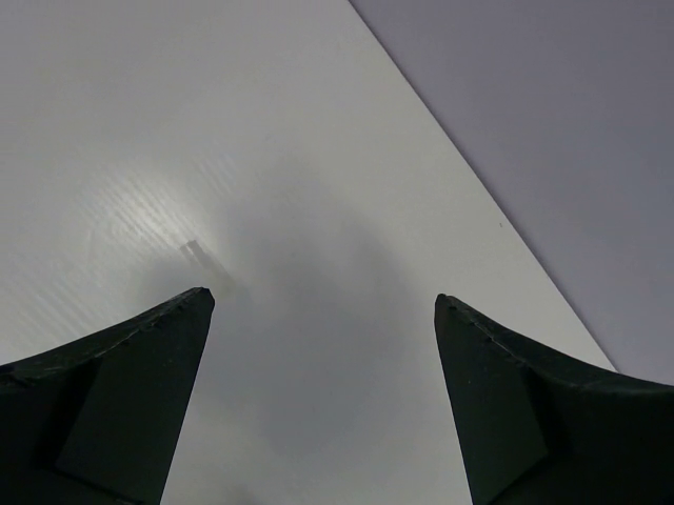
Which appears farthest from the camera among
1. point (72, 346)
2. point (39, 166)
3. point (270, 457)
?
point (270, 457)

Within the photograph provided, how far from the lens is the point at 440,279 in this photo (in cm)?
26.1

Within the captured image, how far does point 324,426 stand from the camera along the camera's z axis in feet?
0.797

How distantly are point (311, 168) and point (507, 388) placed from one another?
177 mm

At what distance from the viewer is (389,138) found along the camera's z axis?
250 mm

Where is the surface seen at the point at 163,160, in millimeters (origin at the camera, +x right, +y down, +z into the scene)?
(-91, -51, 217)

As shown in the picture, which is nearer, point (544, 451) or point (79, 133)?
point (544, 451)

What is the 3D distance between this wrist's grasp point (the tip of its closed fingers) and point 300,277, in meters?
0.089

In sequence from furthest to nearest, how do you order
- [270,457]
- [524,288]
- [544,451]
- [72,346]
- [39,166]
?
[524,288] > [270,457] > [39,166] > [72,346] > [544,451]

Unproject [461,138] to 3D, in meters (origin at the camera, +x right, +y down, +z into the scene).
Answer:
(0.078, -0.074, 0.259)

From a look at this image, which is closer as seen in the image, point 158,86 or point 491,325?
point 491,325

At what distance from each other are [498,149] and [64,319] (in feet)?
0.831

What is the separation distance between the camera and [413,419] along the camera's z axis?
25.8cm

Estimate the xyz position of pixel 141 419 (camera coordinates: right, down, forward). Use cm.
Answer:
(-4.8, 4.0, 10.0)

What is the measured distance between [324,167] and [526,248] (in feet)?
0.482

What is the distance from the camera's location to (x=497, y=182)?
26.3cm

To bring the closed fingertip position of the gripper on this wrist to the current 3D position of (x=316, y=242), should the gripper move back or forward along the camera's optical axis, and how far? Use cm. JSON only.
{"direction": "forward", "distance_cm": 9.0}

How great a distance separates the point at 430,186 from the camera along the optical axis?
10.13 inches

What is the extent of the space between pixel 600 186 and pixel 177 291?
0.734 feet

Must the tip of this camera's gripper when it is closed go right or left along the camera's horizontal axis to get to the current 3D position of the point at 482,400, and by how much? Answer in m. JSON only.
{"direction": "right", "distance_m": 0.042}

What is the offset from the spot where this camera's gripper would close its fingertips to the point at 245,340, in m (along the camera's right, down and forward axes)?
(-0.045, 0.030, 0.080)

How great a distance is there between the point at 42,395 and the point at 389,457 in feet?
0.749

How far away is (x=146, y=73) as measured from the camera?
214mm

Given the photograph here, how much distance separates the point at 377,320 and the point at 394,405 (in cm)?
5.5

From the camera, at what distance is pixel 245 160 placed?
0.748ft

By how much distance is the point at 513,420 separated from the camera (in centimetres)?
8.4

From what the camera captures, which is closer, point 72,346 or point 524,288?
point 72,346
